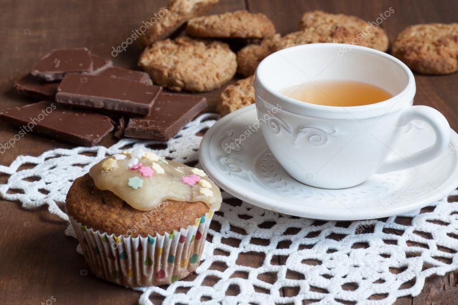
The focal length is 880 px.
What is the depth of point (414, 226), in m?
0.47
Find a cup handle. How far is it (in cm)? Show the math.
Position in the image: (426, 152)
Opposite edges: (382, 173), (440, 113)
Apparent span = √((440 - 382)² + (173 - 113)²) = 83 px
True span ≈ 4.3 cm
Distance from the camera = focal length × true span / apparent span = 880 × 4.3 / 83 = 45.6 cm
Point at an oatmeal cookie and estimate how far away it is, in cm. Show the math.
Position in the image: (189, 63)
Opposite edges: (139, 61), (236, 66)
Apparent span = √((236 - 139)² + (66 - 61)²) = 97 px
True span ≈ 6.8 cm
Distance from the camera = focal length × true span / apparent span = 880 × 6.8 / 97 = 61.7 cm
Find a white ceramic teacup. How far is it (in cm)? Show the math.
Position in the image: (338, 127)
Opposite edges: (256, 95), (448, 141)
Apparent span = √((448 - 256)² + (141 - 95)²) = 197 px
True span ≈ 10.4 cm
Distance from the camera = focal length × true span / apparent span = 880 × 10.4 / 197 = 46.5 cm
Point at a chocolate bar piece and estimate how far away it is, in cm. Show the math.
Position in the image: (107, 93)
Opposite edges: (57, 88), (156, 98)
Apparent span = √((156 - 57)² + (98 - 88)²) = 100 px
True span ≈ 6.4 cm
Distance from the camera = focal length × true span / apparent span = 880 × 6.4 / 100 = 56.3 cm
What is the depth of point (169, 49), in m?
0.63
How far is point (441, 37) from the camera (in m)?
0.63
